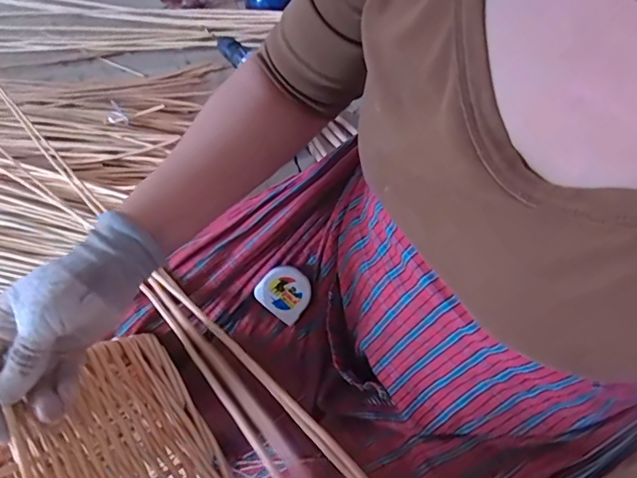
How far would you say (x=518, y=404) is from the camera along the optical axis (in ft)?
1.294

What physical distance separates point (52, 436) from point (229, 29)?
36.92 inches

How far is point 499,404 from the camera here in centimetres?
40.0

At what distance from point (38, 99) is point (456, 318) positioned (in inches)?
38.10

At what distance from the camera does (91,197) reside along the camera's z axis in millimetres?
956

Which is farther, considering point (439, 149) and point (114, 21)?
point (114, 21)

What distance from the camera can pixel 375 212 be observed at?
42.8cm

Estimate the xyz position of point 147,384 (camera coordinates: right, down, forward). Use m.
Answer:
(-0.164, 0.140, 0.471)

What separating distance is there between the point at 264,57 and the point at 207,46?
2.443ft

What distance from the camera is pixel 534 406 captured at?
387 millimetres

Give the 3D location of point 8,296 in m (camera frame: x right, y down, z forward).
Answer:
(-0.225, 0.042, 0.356)

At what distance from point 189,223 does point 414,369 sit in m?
0.231

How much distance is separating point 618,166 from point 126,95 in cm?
99.2

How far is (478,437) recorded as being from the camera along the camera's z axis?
422 mm

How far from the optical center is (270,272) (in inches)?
19.65

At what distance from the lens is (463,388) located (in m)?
0.408

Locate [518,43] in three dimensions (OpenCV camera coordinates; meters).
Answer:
(0.090, -0.088, 0.220)

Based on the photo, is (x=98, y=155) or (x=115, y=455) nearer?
(x=115, y=455)

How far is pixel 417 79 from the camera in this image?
270mm

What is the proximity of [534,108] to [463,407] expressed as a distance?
283mm

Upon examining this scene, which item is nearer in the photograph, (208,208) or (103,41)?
(208,208)

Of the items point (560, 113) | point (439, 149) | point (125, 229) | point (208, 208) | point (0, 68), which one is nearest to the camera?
point (560, 113)

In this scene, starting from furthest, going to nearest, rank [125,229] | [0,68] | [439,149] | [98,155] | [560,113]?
[0,68]
[98,155]
[125,229]
[439,149]
[560,113]
